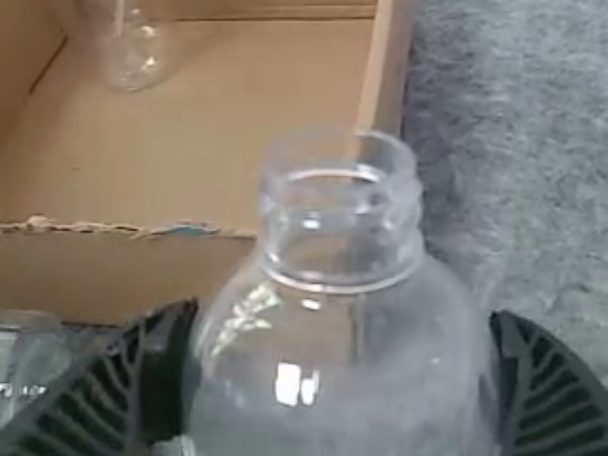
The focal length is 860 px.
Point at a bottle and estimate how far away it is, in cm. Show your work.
Pixel: (344, 374)
Endpoints: (185, 373), (494, 373)
Size in the image = 494 - 185 = 309 px
Real size: about 4.1 cm
Depth = focal length * real size / size in the image = 860 * 4.1 / 309 = 11.4 cm
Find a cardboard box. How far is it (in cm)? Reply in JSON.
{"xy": [4, 184], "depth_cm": 31.0}
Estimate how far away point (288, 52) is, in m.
0.339
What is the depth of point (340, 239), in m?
0.104
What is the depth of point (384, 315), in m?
0.108
